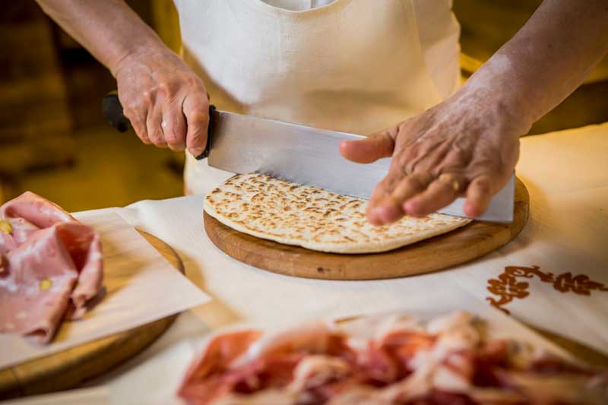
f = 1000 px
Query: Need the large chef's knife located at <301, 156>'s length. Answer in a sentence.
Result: The estimate for the length of the large chef's knife located at <301, 156> is 416 mm.
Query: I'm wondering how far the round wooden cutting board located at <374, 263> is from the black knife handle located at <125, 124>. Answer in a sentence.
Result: Taking depth into account, the black knife handle located at <125, 124> and the round wooden cutting board located at <374, 263> are 364 mm apart.
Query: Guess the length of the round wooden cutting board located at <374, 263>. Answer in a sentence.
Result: Based on the photo, the length of the round wooden cutting board located at <374, 263> is estimated at 263 mm.
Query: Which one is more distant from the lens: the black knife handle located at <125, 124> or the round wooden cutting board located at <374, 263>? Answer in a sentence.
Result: Of the black knife handle located at <125, 124> and the round wooden cutting board located at <374, 263>, the more distant from the viewpoint is the black knife handle.
